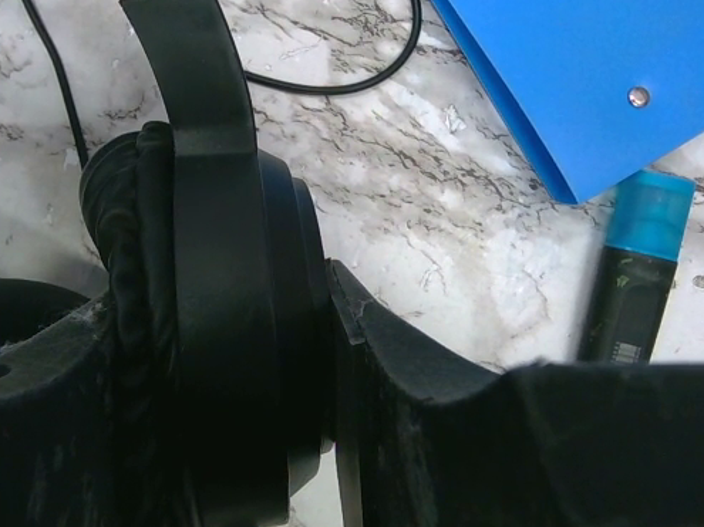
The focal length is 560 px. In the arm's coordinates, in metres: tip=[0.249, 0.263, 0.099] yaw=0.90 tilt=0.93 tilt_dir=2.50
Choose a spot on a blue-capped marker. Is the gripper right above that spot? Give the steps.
Blue-capped marker: at (636, 273)
Where the gripper would land: (257, 273)
Gap right in the image ≈ 0.140 m
Gap up in the image ≈ -0.006 m
Image right, in the arm's axes = (cos(yaw), sin(yaw)) = (cos(0.90), sin(0.90)) = (0.622, 0.783)
Image up, in the arm's axes = (-sin(yaw), cos(yaw)) = (-0.783, 0.622)
Move = gap right × image right + gap up × image up = 0.140 × (0.622, 0.783) + (-0.006) × (-0.783, 0.622) = (0.092, 0.106) m
Goal = tip + move = (0.249, 0.263) + (0.092, 0.106) = (0.341, 0.369) m
Length of the move = √(0.092² + 0.106²) = 0.140 m
Lined up (within 0.02 m)? 0.140 ≥ 0.02, so no
